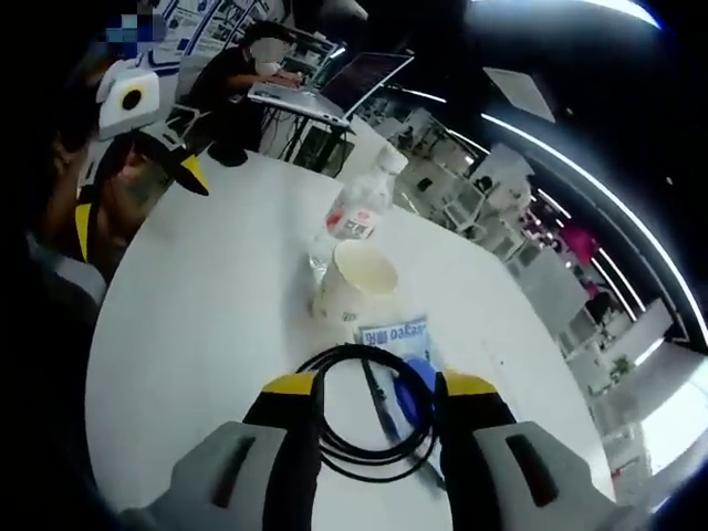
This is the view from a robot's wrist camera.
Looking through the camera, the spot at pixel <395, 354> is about 26.7 cm away.
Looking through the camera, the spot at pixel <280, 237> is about 31.0 cm away.
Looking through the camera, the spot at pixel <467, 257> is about 73.4 cm away.
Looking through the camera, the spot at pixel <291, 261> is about 29.2 cm away.
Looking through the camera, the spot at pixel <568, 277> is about 107.9 cm away.
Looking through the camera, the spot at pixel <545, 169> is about 361.4 cm away.
